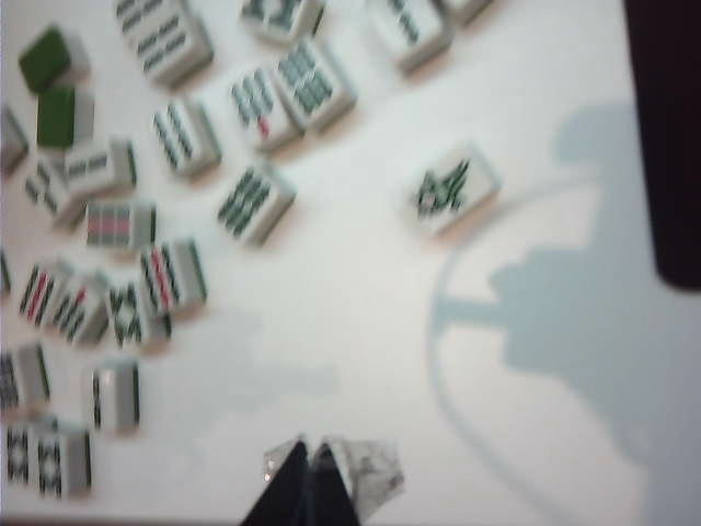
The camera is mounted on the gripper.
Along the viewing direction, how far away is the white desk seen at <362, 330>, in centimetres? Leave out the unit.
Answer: 31.1
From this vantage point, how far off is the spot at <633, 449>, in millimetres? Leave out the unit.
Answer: 259
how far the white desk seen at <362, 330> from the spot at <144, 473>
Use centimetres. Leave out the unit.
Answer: 20.6
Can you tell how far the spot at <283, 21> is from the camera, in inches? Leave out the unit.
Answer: 12.0
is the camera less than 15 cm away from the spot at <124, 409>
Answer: Nope.
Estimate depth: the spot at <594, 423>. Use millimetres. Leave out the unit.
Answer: 266
